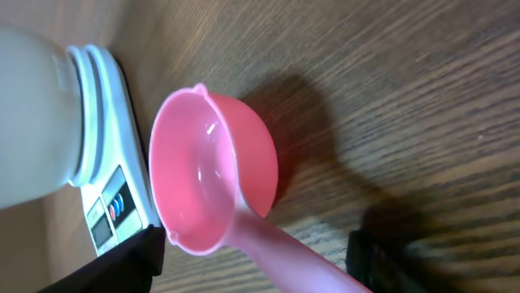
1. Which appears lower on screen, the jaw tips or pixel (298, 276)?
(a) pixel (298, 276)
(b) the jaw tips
(a) pixel (298, 276)
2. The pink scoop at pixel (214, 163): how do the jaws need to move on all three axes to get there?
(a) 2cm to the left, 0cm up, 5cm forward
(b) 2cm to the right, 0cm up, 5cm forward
(a) 2cm to the left, 0cm up, 5cm forward
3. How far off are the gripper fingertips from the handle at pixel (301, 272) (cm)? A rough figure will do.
2cm
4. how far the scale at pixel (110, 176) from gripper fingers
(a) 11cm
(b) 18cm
(b) 18cm
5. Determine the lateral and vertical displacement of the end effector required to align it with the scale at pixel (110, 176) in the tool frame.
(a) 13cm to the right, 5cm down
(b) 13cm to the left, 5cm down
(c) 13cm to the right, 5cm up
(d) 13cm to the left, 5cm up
(b) 13cm to the left, 5cm down
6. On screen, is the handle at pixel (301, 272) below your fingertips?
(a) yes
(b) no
(a) yes
